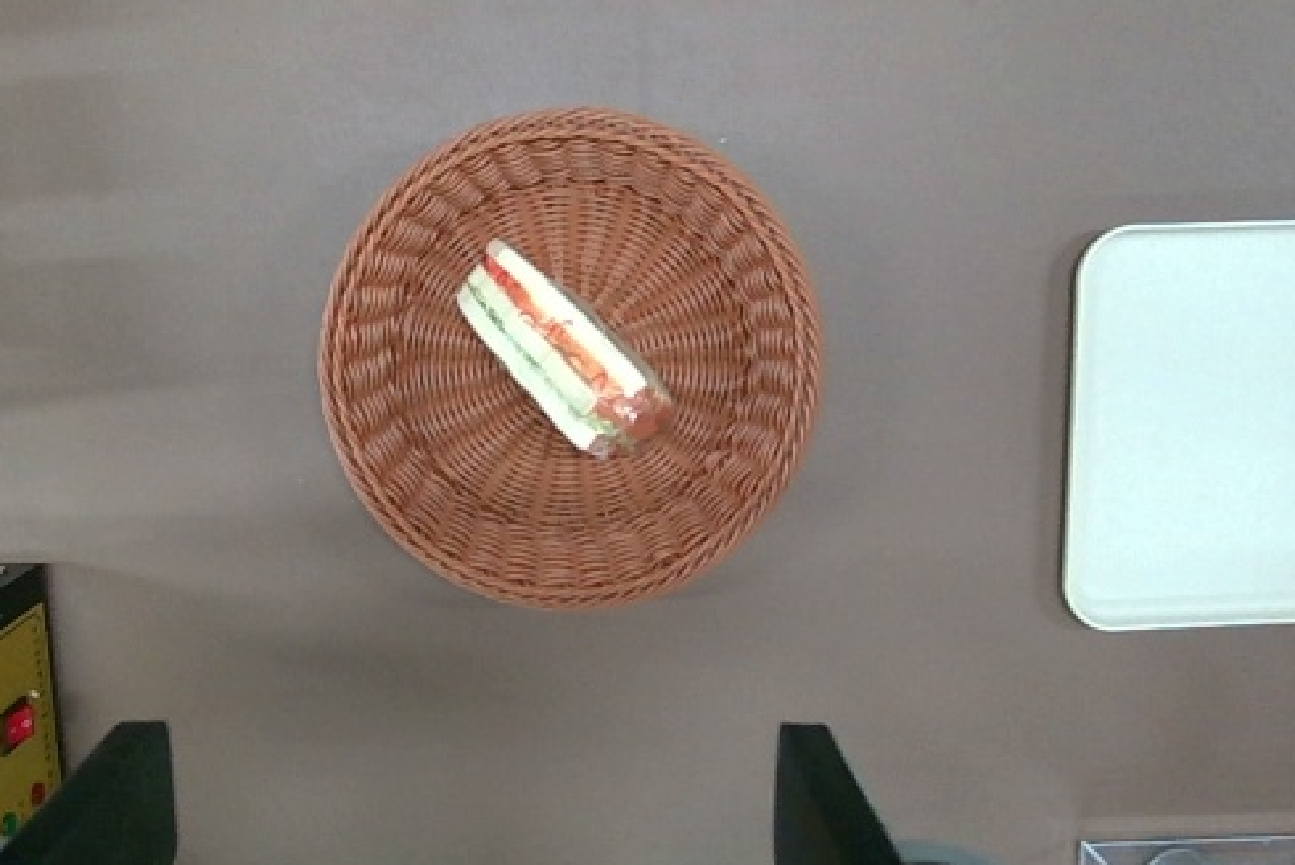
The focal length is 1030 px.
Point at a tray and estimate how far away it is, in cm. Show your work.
Position in the image: (1230, 501)
Endpoints: (1230, 223), (1230, 622)
Size in the image = 622 - 223 = 399 px
Real size ~ 25.3 cm
Depth = focal length * real size / size in the image = 1030 * 25.3 / 399 = 65.3 cm
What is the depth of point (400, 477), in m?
0.590
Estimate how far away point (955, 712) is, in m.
0.665
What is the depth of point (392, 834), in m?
0.670
